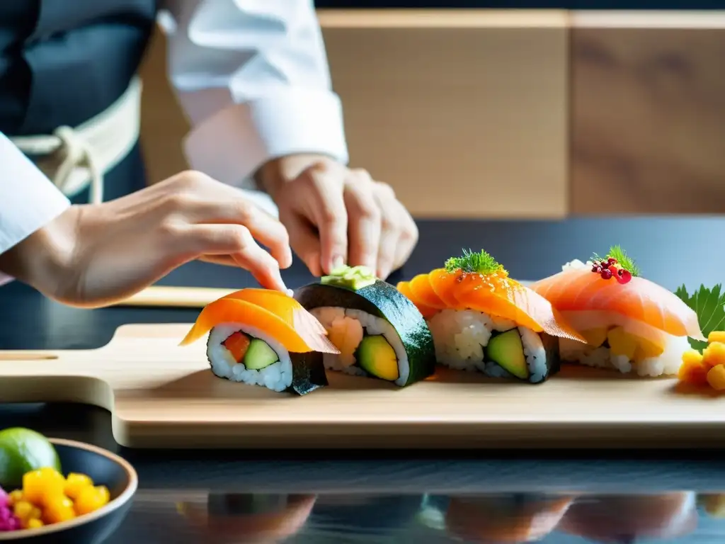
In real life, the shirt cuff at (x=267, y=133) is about 11.5 cm long.
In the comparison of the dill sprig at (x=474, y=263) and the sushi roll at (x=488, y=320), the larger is the sushi roll.
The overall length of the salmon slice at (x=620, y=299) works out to 8.7 cm.
